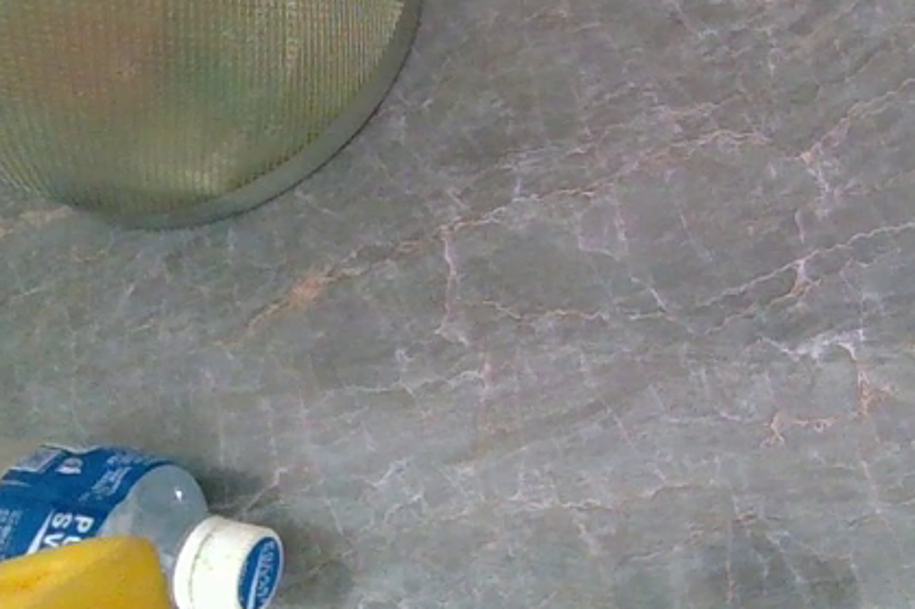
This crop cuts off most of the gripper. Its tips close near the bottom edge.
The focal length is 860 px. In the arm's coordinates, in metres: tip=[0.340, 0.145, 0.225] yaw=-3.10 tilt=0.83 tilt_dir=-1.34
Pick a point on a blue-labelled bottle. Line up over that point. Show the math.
Blue-labelled bottle: at (88, 516)
Spot straight below the gripper: (715, 578)
Gap right in the image ≈ -0.193 m
Gap up in the image ≈ 0.019 m
Image right, in the arm's axes = (cos(yaw), sin(yaw)) = (cos(-3.10), sin(-3.10)) = (-0.999, -0.042)
Image up, in the arm's axes = (-sin(yaw), cos(yaw)) = (0.042, -0.999)
Move = gap right · image right + gap up · image up = -0.193 · (-0.999, -0.042) + 0.019 · (0.042, -0.999) = (0.194, -0.011) m
New position = tip + move = (0.340, 0.145) + (0.194, -0.011) = (0.534, 0.134) m
Length of the move = √(0.194² + (-0.011)²) = 0.194 m
Already lined up (within 0.02 m)? 0.194 ≥ 0.02, so no
